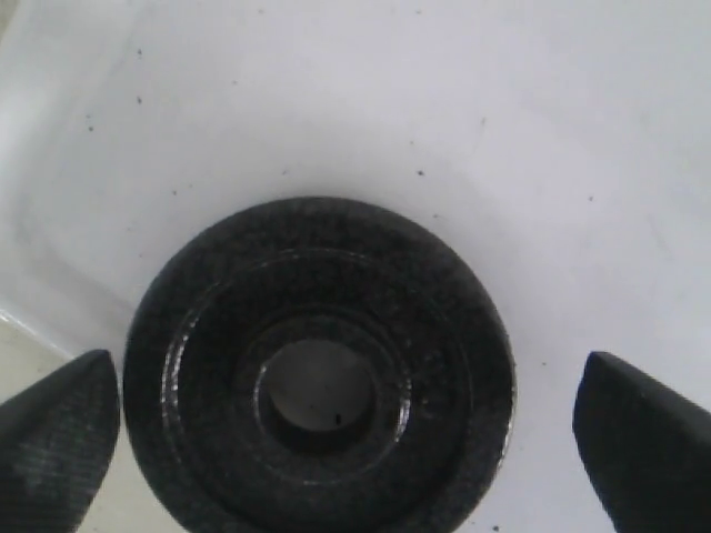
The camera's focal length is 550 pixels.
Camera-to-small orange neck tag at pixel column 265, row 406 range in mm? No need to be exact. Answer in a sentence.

I can't see the small orange neck tag here.

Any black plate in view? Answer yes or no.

yes

